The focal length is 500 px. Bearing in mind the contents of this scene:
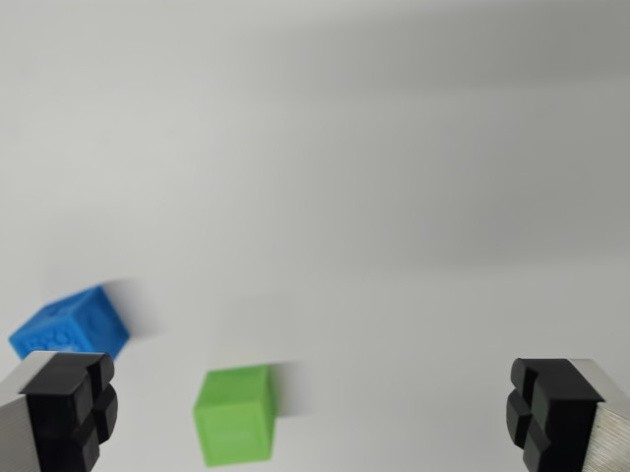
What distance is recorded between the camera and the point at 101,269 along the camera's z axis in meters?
0.407

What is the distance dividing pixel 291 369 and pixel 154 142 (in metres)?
0.220

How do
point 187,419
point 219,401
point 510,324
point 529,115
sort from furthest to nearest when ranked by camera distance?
1. point 187,419
2. point 510,324
3. point 219,401
4. point 529,115

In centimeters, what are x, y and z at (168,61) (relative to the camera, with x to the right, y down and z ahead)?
(-11.0, -12.6, 35.7)

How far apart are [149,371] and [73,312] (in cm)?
9.8

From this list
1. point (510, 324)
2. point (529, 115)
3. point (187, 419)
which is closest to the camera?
point (529, 115)

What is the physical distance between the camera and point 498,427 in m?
0.455

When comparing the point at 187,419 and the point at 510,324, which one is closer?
the point at 510,324

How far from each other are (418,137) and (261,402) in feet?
0.781

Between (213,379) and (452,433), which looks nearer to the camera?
(213,379)

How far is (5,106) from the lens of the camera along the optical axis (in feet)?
1.201

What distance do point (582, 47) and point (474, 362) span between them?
0.261m

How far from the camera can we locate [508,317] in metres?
0.421

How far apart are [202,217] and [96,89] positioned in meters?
0.118

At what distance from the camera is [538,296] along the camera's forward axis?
415 millimetres

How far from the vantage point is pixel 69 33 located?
1.152 feet

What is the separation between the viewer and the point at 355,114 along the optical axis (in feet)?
1.211

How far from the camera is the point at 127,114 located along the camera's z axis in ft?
1.208

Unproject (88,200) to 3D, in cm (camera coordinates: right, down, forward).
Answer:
(-18.2, -2.9, 38.8)

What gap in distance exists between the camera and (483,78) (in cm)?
36.2

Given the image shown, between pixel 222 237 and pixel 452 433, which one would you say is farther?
pixel 452 433

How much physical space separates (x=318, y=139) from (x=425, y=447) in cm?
29.9

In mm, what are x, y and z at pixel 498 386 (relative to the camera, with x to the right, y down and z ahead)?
(155, 132, 442)
